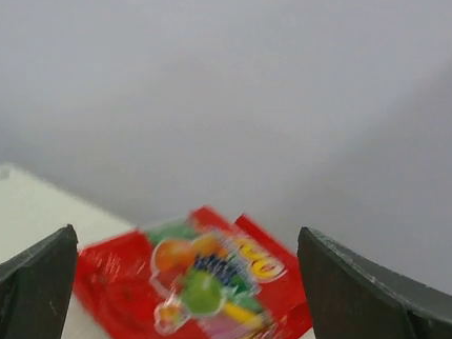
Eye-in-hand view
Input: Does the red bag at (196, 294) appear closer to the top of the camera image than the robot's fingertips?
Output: nope
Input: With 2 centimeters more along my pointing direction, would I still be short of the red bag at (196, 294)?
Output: yep
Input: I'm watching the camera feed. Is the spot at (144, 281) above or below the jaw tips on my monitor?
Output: below
